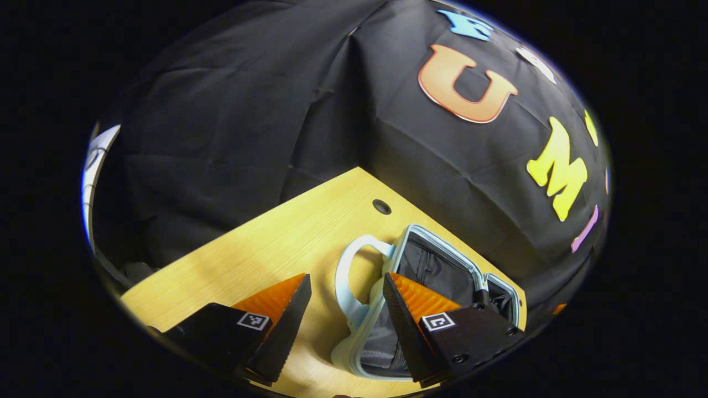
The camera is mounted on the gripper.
- how far is it the point at [240, 207] to the point at [399, 187]
Report lengths in metres.
- About 0.529m apart.
- Please tell me whether the point at [399, 187] or the point at [402, 130] is farther from the camera.
- The point at [399, 187], by depth.
- Find the distance between the point at [378, 109] and the camera. Report lengths in metres.
- Maybe 0.429m.
- ok so the point at [392, 76] and the point at [240, 207], which one is further away from the camera in this shot
- I think the point at [240, 207].
- Depth check: which is nearer the camera, the point at [217, 254] or the point at [477, 187]?
- The point at [217, 254] is closer.
